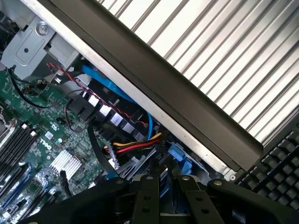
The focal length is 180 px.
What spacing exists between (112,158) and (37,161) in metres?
0.272

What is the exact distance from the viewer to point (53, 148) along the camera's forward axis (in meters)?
0.346

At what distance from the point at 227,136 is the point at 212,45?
0.222 meters

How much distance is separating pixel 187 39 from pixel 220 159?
241mm

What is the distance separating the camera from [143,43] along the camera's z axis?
0.176 metres

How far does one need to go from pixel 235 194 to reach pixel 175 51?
29.2 centimetres

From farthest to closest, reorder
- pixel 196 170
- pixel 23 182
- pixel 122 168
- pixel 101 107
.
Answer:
pixel 23 182
pixel 122 168
pixel 101 107
pixel 196 170

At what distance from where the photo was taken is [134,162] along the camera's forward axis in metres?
0.258

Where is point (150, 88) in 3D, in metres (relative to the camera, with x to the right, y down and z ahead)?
(0.001, -0.024, 0.172)

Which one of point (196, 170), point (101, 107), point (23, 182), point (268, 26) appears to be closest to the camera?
point (196, 170)

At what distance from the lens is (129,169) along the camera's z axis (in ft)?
0.854

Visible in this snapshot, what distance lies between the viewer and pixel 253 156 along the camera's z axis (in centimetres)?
17.2

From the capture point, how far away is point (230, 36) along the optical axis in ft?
1.079

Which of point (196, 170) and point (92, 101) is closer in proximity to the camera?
point (196, 170)

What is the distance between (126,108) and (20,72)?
0.156 metres

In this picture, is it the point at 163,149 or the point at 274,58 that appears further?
the point at 274,58

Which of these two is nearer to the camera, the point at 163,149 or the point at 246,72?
the point at 163,149

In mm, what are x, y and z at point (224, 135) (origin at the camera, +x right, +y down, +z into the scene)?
(70, 20, 171)

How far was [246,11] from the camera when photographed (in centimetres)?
32.3

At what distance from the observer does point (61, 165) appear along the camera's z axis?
340 mm

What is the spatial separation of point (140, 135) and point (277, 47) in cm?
29.1

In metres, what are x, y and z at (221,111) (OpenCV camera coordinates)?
(0.069, -0.002, 0.176)

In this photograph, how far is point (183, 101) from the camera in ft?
0.560
